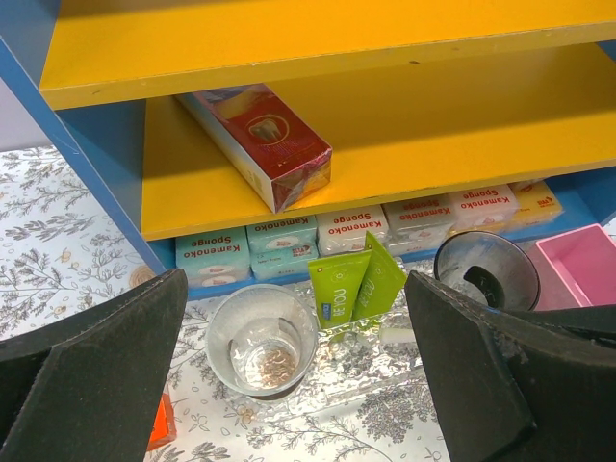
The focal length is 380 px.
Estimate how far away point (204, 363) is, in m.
0.377
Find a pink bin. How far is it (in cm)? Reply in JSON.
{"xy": [574, 262], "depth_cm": 40.8}
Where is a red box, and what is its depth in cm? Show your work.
Pixel: (274, 149)
Edge pixels: (229, 158), (289, 108)
Apparent span = sqrt((289 - 229)^2 + (158 - 108)^2) = 78 px
Physical span: about 6.2 cm
Depth = focal length * physical span / apparent span = 380 * 6.2 / 78 = 30.2 cm
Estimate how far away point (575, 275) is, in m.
0.411
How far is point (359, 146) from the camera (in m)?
0.333
